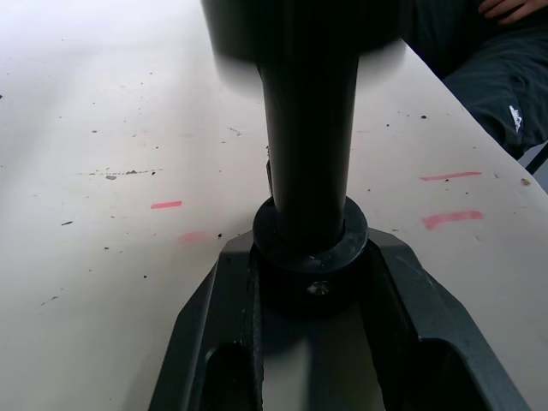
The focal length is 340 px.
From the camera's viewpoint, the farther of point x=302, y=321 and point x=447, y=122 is point x=447, y=122.
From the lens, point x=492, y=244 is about 4.1 inches away.
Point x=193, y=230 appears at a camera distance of 4.4 inches.
